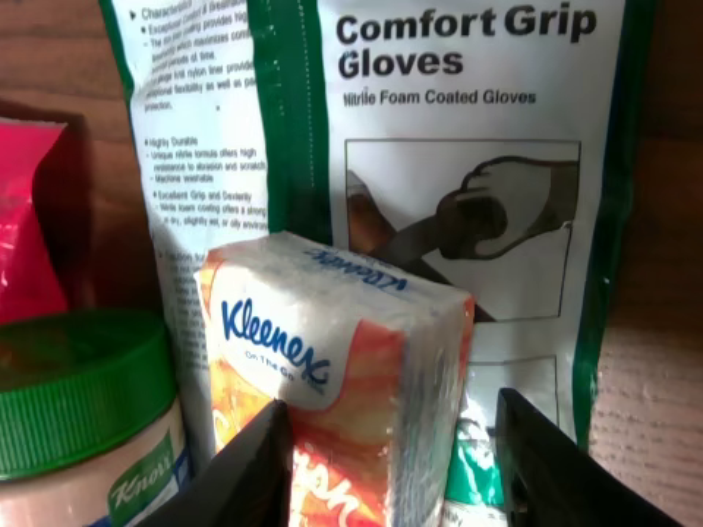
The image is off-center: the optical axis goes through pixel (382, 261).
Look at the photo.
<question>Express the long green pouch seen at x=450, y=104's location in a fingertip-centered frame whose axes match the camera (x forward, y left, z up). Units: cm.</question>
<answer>[0.0, -1.4, 6.6]</answer>
